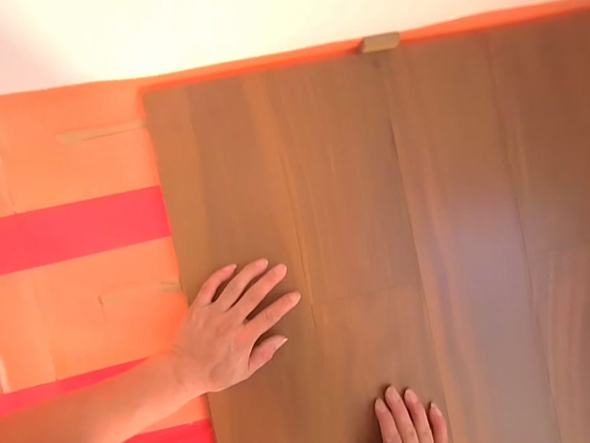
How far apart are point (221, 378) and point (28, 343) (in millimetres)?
256

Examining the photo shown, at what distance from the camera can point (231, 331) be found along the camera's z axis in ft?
1.344

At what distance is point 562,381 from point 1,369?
0.755 meters

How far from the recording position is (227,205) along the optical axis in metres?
0.441

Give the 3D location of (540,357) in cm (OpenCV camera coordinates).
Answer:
(34.6, 19.1, 48.4)

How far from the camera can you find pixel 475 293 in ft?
1.550

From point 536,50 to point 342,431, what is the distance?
579 millimetres

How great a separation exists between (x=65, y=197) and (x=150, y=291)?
0.168 meters

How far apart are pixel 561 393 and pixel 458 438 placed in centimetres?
16.0

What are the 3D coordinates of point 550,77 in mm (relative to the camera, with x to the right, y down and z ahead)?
(358, -201, 481)

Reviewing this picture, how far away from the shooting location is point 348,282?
0.458 m

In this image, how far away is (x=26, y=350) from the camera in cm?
43.8

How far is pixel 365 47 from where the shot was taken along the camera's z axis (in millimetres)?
444

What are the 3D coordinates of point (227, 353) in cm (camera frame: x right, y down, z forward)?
(-7.8, 15.3, 39.9)

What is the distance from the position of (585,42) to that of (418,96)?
25.6cm

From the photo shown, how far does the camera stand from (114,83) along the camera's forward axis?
0.427 metres

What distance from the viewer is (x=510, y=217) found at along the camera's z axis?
47.7cm

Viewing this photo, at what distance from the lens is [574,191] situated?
0.477m
